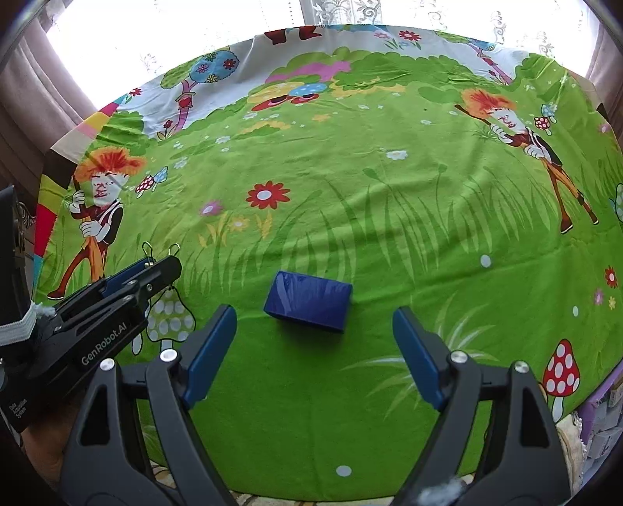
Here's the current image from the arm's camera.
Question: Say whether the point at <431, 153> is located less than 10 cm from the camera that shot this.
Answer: no

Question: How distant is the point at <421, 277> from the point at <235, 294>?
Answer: 13.6 cm

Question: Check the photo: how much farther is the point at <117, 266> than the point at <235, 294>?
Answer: 3.5 cm

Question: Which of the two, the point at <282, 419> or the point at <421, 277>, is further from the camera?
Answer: the point at <421, 277>

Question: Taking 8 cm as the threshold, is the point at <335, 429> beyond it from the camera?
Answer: yes

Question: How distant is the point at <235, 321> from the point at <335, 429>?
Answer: 9.5 cm

